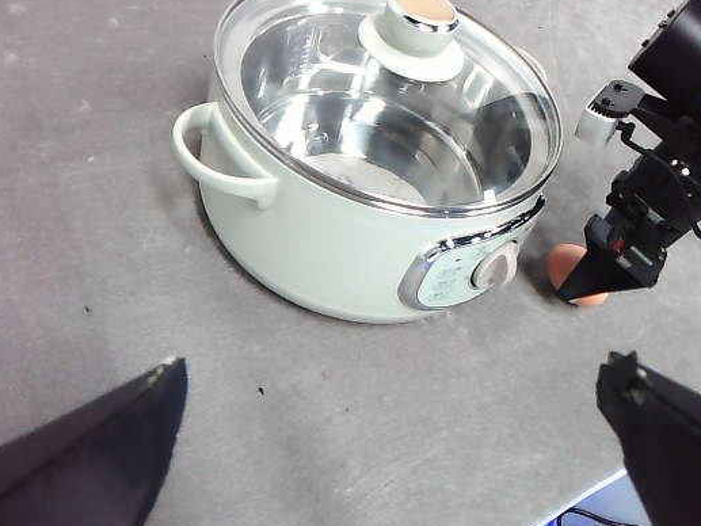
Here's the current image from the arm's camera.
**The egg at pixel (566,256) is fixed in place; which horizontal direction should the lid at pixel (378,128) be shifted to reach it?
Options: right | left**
right

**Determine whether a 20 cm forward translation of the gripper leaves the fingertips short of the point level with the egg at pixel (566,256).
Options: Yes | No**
Yes

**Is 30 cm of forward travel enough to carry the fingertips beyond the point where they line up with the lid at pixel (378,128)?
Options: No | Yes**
No

